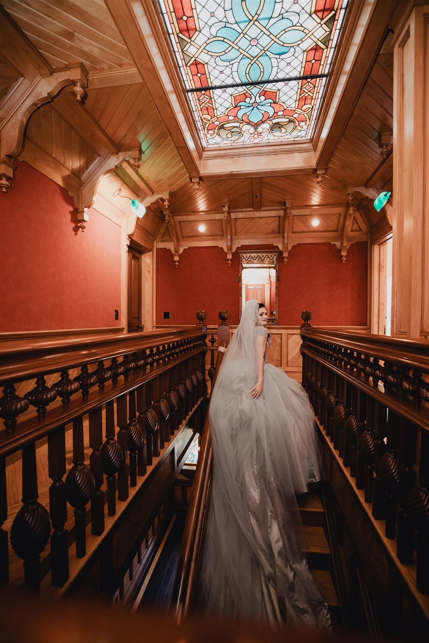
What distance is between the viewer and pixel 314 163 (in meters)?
4.29

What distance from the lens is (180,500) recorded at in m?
3.91

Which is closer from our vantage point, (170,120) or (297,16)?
(297,16)

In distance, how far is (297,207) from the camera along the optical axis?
5734 millimetres

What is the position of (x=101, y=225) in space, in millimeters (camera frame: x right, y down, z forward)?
(-1751, -1498, 4285)

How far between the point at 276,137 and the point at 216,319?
3.62 metres

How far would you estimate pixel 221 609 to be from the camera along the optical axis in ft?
4.94

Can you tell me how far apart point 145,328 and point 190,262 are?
73.5 inches

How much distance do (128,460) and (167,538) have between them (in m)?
2.49

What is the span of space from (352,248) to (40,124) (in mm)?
5697

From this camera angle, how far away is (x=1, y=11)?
209 centimetres

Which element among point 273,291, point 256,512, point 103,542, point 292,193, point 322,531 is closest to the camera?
point 103,542

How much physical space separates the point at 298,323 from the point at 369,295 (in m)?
1.54

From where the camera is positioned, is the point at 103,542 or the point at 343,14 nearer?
the point at 103,542

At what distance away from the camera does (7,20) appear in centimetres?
212

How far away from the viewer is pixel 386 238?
529cm

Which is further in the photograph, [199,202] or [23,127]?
[199,202]

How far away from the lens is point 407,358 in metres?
1.04

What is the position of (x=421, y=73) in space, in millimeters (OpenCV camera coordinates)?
(1418, -1707, 1892)

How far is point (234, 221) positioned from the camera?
6.15 m

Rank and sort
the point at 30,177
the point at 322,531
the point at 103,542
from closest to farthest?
the point at 103,542, the point at 322,531, the point at 30,177

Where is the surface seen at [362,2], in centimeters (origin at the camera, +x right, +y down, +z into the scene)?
(117, -253, 219)

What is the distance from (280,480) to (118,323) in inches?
150
